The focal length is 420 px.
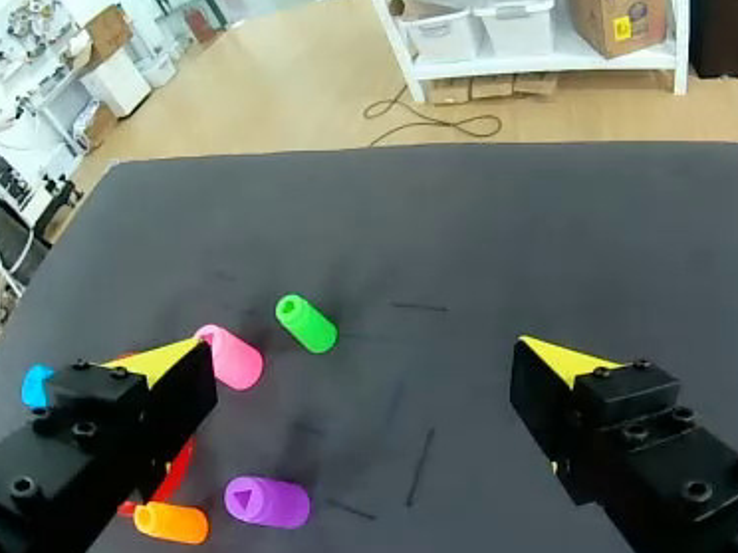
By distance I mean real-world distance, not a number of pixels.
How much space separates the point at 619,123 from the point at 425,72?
78.8 centimetres

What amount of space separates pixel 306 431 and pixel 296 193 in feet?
0.86

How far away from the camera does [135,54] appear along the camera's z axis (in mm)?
3280

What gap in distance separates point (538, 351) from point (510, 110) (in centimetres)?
155.4

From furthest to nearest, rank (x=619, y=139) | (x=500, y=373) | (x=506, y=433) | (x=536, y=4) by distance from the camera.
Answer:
(x=619, y=139) > (x=536, y=4) > (x=500, y=373) > (x=506, y=433)

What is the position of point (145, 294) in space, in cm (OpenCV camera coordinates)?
(-27.2, 3.2, 46.5)

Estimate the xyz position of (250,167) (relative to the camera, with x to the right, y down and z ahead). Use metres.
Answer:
(-0.155, -0.139, 0.521)

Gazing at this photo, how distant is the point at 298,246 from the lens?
16.03 inches

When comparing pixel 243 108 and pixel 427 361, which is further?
pixel 243 108

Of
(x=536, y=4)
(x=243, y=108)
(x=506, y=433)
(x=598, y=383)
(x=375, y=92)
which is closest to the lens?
(x=598, y=383)

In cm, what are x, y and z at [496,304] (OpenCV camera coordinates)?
(9.3, 2.2, 29.7)

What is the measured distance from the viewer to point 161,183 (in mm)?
606

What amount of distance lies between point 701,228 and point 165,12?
15.692 ft

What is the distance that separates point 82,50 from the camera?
8.613 ft

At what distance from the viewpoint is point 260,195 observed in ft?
1.57

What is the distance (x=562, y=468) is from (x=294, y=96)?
2.34m

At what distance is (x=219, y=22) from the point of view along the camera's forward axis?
356.4 cm

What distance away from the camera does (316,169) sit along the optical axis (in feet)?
1.52

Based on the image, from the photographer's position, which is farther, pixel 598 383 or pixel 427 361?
pixel 427 361

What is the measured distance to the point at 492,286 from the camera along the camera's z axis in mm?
306

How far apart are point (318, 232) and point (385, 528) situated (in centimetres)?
27.5

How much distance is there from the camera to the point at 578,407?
78 mm

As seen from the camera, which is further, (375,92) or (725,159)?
(375,92)
